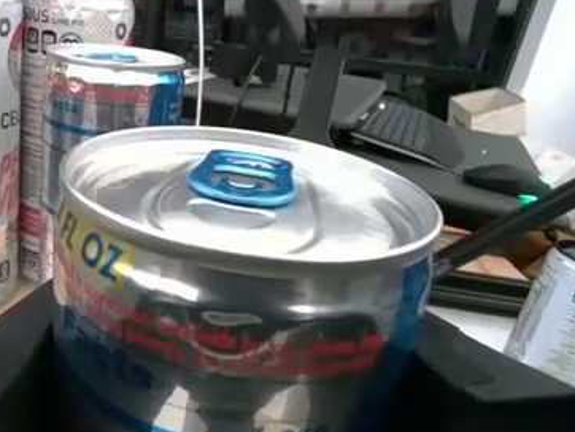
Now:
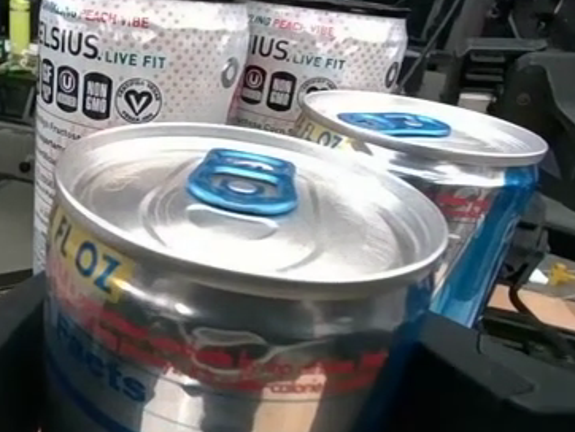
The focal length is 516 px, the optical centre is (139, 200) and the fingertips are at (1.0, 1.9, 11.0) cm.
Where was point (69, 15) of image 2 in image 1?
out of view
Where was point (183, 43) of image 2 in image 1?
out of view
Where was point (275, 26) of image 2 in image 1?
[40, 0]
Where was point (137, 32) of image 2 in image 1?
out of view
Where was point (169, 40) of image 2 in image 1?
out of view
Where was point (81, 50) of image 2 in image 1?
out of view
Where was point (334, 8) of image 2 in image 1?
out of view
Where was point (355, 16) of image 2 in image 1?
out of view
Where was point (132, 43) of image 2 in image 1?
out of view
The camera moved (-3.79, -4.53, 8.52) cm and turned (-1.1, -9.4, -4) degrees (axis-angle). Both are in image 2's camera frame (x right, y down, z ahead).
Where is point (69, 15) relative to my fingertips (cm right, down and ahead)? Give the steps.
Same point in image 1: out of view, so can't triangulate
Depth ≈ 12.0 cm
Right of the camera = (x − centre x) × depth ÷ focal length = (69 − 139) × 12.0 ÷ 516 = -1.6 cm
Down from the camera = (y − centre y) × depth ÷ focal length = (15 − 200) × 12.0 ÷ 516 = -4.3 cm
From the fingertips = (right, down, depth) − fingertips = (-1.6, -4.3, 12.0) − (1.0, 1.9, 11.0) = (-2.6, -6.2, 1.0) cm
Between the fingers? no
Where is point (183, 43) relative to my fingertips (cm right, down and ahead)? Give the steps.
Same point in image 1: out of view, so can't triangulate
Depth ≈ 11.7 cm
Right of the camera = (x − centre x) × depth ÷ focal length = (183 − 139) × 11.7 ÷ 516 = 1.0 cm
Down from the camera = (y − centre y) × depth ÷ focal length = (43 − 200) × 11.7 ÷ 516 = -3.6 cm
From the fingertips = (right, down, depth) − fingertips = (1.0, -3.6, 11.7) − (1.0, 1.9, 11.0) = (0.0, -5.5, 0.7) cm
Between the fingers? no
